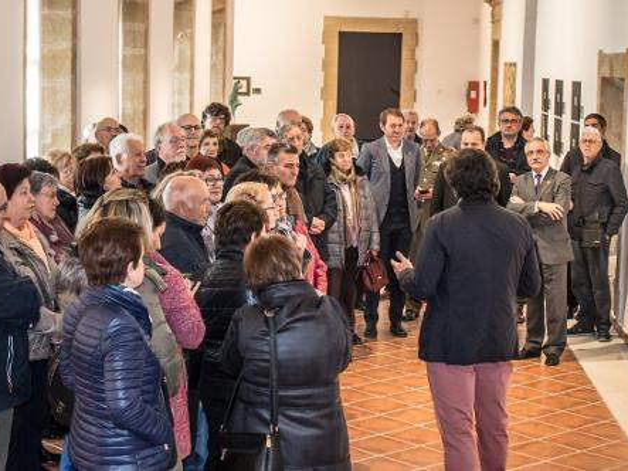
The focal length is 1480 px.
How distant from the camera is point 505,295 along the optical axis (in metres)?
6.94

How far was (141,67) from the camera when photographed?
16.2 metres

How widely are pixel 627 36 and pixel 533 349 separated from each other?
10.0ft

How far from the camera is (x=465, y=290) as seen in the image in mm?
6857

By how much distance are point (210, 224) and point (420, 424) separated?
7.02ft

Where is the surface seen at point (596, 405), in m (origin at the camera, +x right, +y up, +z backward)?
(1.92, -1.15, -10.02)

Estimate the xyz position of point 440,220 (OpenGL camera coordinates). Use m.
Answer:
(0.59, 0.07, -6.87)

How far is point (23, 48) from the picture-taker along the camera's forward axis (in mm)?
10213

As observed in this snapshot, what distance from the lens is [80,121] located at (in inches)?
491

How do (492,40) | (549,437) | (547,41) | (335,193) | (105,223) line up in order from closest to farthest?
(105,223)
(549,437)
(335,193)
(547,41)
(492,40)

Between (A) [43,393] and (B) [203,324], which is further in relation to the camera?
(A) [43,393]

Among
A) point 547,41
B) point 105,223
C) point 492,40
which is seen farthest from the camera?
point 492,40

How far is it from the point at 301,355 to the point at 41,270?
1786mm

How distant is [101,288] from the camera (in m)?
5.09

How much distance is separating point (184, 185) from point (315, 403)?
6.06 ft

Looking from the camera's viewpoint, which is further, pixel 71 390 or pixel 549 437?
pixel 549 437

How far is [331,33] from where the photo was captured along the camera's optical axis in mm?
28612

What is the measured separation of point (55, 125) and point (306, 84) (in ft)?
54.7

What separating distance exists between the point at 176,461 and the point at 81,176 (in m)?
3.31

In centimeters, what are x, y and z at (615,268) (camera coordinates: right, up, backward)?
(266, -29, -1299)

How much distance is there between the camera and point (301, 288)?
5.57 m

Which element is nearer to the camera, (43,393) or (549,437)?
(43,393)

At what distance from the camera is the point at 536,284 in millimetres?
7131
